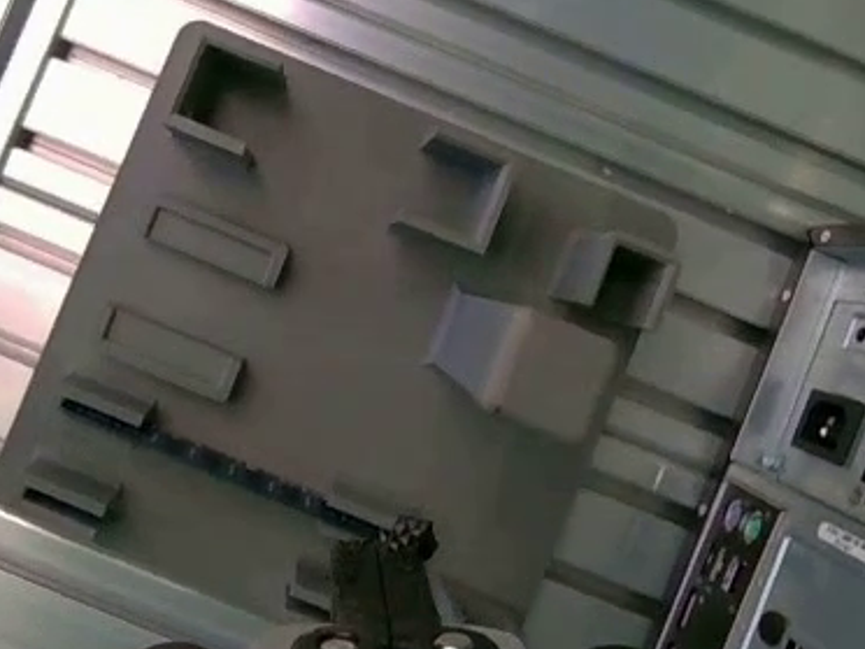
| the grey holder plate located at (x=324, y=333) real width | 213 millimetres. |
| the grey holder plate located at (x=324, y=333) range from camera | 366 millimetres. |
